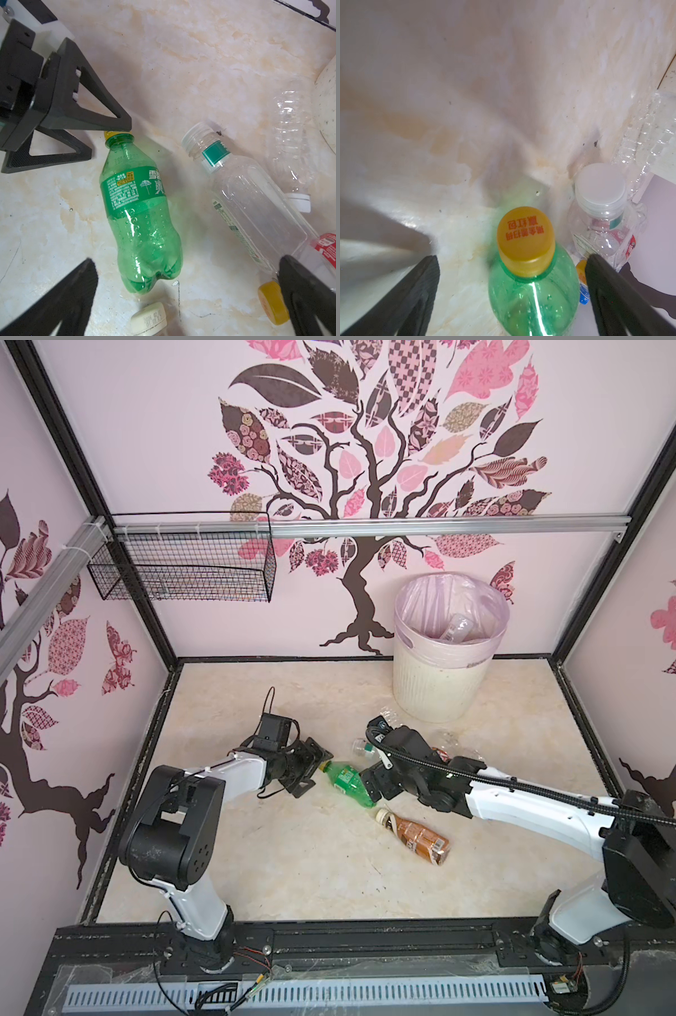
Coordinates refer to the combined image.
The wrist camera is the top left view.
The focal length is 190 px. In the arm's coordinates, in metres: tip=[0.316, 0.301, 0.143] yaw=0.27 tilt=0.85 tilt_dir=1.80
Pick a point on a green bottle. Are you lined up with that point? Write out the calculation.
Green bottle: pixel (138, 209)
Spot straight below the gripper: (181, 254)
Offset right in the picture ~ -0.039 m
Offset up in the picture ~ 0.036 m
Picture right, in the arm's axes = (cos(yaw), sin(yaw)) = (cos(0.27), sin(0.27)) = (0.964, 0.267)
Picture up, in the arm's axes = (-sin(yaw), cos(yaw)) = (-0.267, 0.964)
Move = offset right * picture right + offset up * picture up = -0.039 * (0.964, 0.267) + 0.036 * (-0.267, 0.964) = (-0.047, 0.024) m
Target = tip + move = (0.316, 0.301) + (-0.047, 0.024) = (0.269, 0.325) m
Length of the move = sqrt((-0.047)**2 + 0.024**2) = 0.053 m
Lined up (within 0.02 m)? 0.053 >= 0.02, so no
